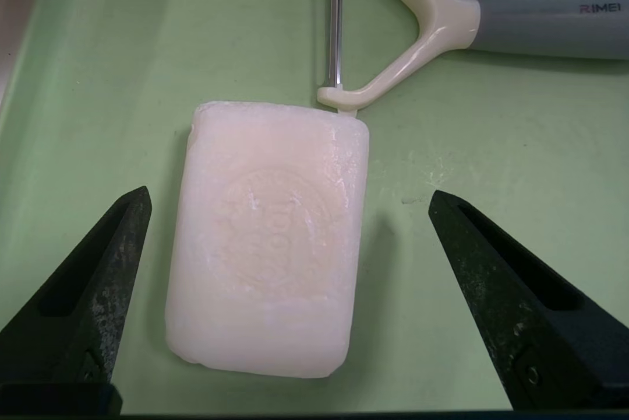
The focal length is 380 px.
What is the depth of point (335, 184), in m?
0.119
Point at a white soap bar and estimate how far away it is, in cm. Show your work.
Pixel: (268, 240)
Opposite edges: (252, 372), (283, 105)
Apparent size = √((283 − 252)² + (372 − 105)²) = 269 px
Physical size ≈ 8.5 cm
Distance = focal length × physical size ÷ apparent size = 380 × 8.5 ÷ 269 = 12.0 cm
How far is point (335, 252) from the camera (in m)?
0.118
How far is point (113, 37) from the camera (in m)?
0.147
